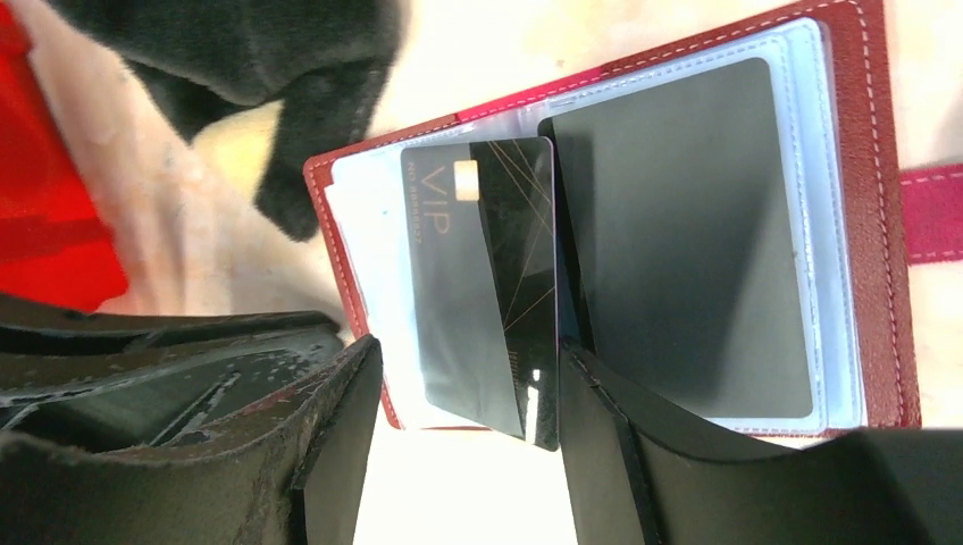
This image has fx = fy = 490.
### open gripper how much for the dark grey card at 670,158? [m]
It measures about 0.049m.

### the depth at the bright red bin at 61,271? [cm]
21.1cm from the camera.

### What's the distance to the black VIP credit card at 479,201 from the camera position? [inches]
5.2in from the camera.

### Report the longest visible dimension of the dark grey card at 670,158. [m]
About 0.083m, I think.

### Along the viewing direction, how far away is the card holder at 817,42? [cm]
It's about 10.0cm away.

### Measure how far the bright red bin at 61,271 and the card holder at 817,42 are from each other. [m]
Around 0.279m.

